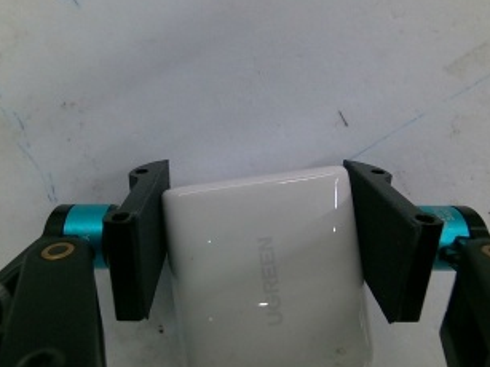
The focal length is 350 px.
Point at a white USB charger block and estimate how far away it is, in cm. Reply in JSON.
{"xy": [265, 267], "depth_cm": 7.9}
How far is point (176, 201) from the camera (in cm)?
8.0
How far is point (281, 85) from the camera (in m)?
0.110
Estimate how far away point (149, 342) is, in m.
0.106
